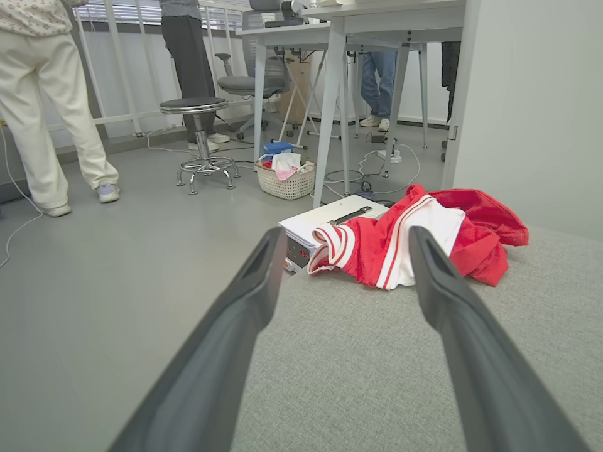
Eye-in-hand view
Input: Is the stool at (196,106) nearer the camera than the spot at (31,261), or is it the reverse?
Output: The spot at (31,261).
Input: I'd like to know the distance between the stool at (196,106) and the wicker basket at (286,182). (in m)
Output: Roughly 0.576 meters.
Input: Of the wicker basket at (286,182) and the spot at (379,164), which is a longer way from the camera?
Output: The spot at (379,164).
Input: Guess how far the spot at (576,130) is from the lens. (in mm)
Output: Roughly 536 millimeters.
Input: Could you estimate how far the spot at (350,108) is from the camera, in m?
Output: Roughly 2.812 meters.
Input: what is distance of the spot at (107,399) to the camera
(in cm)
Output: Roughly 69.5 centimeters.
